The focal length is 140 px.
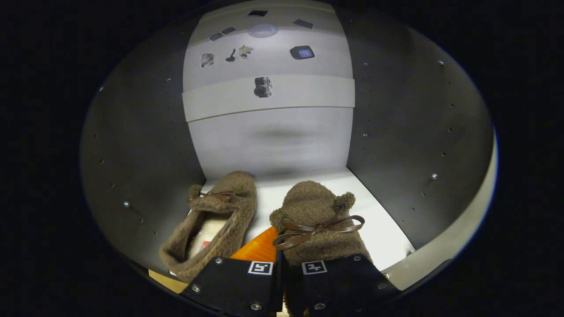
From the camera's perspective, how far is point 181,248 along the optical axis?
0.10 m

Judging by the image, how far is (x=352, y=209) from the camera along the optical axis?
210 millimetres

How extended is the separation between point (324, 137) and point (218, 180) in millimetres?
257

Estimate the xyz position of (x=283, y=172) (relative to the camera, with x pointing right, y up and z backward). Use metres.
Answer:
(-0.006, -0.022, -0.320)

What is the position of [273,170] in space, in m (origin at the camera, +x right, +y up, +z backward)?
(-0.028, -0.016, -0.314)

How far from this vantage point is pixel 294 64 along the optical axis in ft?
0.65

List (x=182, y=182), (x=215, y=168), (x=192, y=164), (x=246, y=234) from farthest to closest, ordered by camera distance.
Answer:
(x=215, y=168)
(x=192, y=164)
(x=182, y=182)
(x=246, y=234)

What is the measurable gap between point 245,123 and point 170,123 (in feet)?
0.46

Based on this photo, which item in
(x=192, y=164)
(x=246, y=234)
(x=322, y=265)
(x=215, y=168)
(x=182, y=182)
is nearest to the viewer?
(x=322, y=265)

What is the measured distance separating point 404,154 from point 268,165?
0.831 ft

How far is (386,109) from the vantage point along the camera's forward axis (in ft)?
0.54

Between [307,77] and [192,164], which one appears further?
[192,164]

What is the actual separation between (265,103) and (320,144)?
0.14 m

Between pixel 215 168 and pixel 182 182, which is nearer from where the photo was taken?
pixel 182 182

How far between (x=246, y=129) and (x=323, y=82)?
0.18 meters

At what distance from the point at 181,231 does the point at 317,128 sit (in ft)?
0.96

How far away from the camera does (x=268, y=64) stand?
0.20m

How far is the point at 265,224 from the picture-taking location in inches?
7.80

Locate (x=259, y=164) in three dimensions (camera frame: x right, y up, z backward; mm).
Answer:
(-57, 1, -300)

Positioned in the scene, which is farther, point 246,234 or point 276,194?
point 276,194

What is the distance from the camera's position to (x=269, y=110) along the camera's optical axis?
0.793ft

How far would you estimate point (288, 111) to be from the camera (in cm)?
24.7

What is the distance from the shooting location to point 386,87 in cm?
14.5
